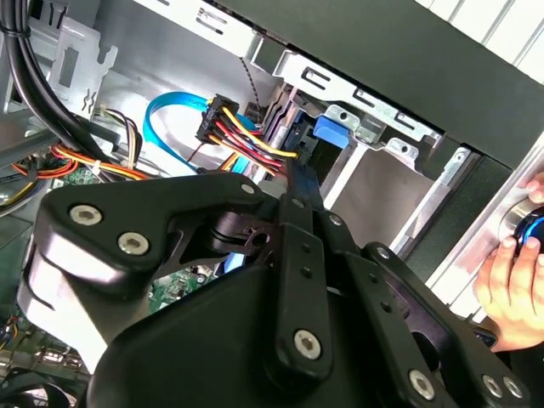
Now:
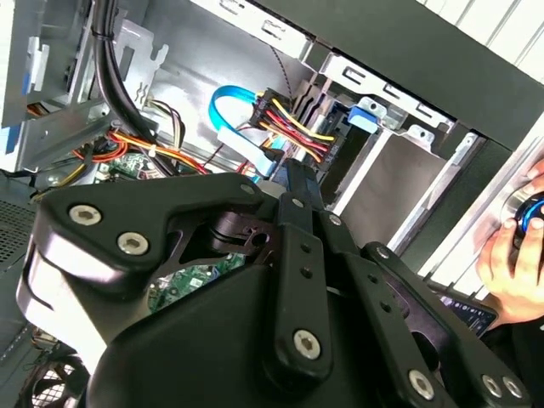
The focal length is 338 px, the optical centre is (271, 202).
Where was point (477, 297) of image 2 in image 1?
[474, 319]
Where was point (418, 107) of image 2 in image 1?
[397, 117]
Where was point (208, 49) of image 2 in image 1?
[171, 52]
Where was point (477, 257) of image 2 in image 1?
[474, 277]
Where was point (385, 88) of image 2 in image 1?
[355, 94]
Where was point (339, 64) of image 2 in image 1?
[297, 64]
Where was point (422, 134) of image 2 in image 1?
[404, 149]
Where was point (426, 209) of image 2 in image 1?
[411, 236]
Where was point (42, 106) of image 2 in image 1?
out of view
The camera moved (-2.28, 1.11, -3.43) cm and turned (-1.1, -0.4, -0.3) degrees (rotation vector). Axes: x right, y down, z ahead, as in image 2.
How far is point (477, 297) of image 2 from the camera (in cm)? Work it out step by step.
In image 1: (474, 319)
Lens distortion: small
Corrected for the turn = (474, 319) rotated by (1.1, 0.4, 0.3) degrees = (475, 313)
Disparity in y = 313 - 297 = 16 px
Pixels from centre = 313 - 202 = 111 px
Depth = (focal length * move down - pixels from centre * move ahead) / disparity = (338 * 1.11 - 111 * (-3.43)) / 16 = (375.18 - (-380.73)) / 16 = 755.91 / 16 = 47.2 cm
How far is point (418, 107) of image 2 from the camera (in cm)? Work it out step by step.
In image 1: (397, 117)
Lens distortion: small
Corrected for the turn = (397, 117) rotated by (1.1, 0.4, 0.3) degrees = (401, 111)
Disparity in x = 401 - 418 = -17 px
Pixels from centre = 401 - 271 = 130 px
Depth = (focal length * move right - pixels from centre * move ahead) / disparity = (338 * (-2.28) - 130 * (-3.43)) / (-17) = (-770.64 - (-445.9)) / (-17) = -324.74 / (-17) = 19.1 cm
